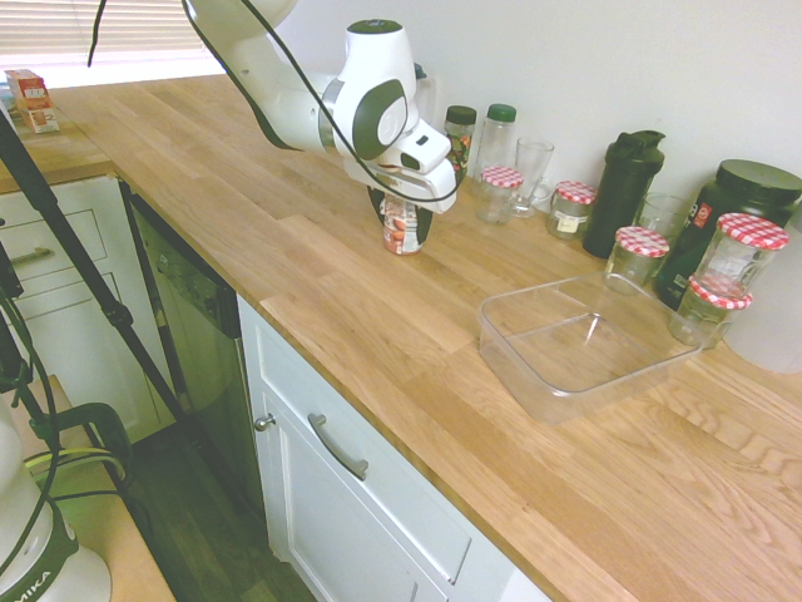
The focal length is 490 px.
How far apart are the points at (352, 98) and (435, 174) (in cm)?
17.5
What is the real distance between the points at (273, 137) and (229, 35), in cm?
18.8
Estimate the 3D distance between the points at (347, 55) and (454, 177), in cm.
22.3
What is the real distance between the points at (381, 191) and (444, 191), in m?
0.152
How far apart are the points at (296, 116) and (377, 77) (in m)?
0.106
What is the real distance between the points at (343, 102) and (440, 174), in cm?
18.6
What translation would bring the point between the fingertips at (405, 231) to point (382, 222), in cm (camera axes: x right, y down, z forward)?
-3.9, -1.6, 0.6
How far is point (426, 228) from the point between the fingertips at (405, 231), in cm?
6.4
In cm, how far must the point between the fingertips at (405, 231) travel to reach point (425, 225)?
7.4
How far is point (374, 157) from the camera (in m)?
0.602
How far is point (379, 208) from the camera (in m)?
0.842
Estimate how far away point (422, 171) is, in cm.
67.3
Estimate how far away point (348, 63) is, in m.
0.571
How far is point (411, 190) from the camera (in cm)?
73.9
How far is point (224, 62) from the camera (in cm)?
51.3
